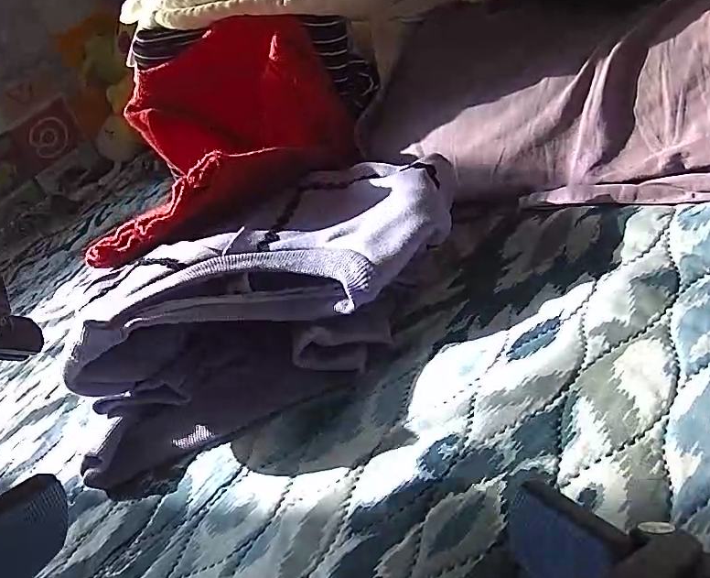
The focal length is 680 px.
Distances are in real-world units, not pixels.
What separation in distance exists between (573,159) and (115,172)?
145.4 cm

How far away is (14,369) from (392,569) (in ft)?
2.13

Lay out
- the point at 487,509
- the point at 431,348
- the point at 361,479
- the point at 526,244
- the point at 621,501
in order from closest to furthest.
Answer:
1. the point at 621,501
2. the point at 487,509
3. the point at 361,479
4. the point at 431,348
5. the point at 526,244

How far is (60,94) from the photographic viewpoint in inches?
63.72

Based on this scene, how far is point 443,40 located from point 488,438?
1.153 feet

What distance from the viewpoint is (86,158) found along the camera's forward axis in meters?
1.70

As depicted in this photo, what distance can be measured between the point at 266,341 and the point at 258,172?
0.402ft

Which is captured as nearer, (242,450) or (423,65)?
(242,450)

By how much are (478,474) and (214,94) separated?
1.339 feet

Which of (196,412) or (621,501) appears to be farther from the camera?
(196,412)

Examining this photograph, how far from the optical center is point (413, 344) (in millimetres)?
354

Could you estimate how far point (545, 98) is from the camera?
41.3cm

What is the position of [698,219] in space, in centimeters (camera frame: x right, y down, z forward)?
(17.0, -3.5, 30.6)

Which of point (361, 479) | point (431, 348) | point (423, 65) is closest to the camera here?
point (361, 479)

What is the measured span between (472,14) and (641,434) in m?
0.39

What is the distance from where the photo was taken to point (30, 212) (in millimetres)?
1631

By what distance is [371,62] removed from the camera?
0.51 metres

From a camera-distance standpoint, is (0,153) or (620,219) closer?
(620,219)

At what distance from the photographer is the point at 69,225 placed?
147.8 cm

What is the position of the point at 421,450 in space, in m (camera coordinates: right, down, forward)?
(0.027, 0.065, 0.270)

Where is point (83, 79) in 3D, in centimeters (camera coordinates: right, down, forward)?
(-70.8, -56.5, 165.0)

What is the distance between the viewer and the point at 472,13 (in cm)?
49.9

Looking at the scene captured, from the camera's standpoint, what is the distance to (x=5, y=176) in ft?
5.16
